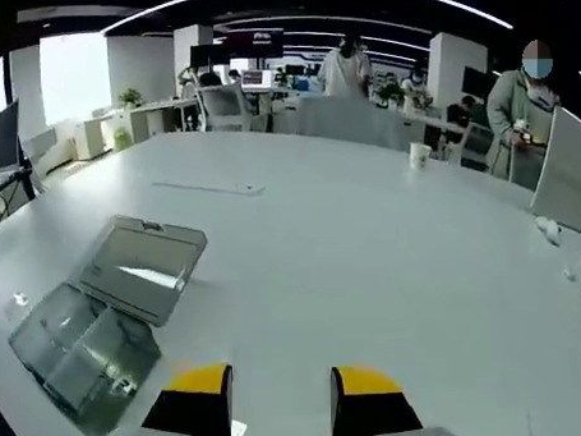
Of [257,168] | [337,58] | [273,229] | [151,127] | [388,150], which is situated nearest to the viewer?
[273,229]

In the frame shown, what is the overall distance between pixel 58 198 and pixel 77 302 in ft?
1.942

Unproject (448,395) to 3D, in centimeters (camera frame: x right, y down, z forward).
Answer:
(16.1, 16.7, 18.7)

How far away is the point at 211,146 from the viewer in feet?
3.063

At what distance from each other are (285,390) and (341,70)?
94.93 inches

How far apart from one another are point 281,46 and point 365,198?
2.575 meters

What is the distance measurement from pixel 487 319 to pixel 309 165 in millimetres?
593

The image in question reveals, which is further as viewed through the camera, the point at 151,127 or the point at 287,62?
the point at 287,62

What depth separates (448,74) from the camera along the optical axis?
413.4 cm

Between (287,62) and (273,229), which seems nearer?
(273,229)

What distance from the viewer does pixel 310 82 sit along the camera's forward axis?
509.9 centimetres

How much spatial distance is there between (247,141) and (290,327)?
86.2 centimetres

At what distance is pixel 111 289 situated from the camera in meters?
0.237

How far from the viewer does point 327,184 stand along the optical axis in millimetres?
628

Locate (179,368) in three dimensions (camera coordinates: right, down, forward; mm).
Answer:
(-105, 142, 211)

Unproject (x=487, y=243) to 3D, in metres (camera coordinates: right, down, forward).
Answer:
(0.402, 0.039, 0.440)

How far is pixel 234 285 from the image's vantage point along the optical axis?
1.052 ft

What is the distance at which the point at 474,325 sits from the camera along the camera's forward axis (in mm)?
265

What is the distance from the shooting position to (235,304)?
0.962 feet

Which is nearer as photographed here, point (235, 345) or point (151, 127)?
point (235, 345)

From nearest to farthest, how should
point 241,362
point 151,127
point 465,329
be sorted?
point 241,362 → point 465,329 → point 151,127

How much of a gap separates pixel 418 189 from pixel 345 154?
0.315 meters

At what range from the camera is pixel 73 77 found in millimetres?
3037
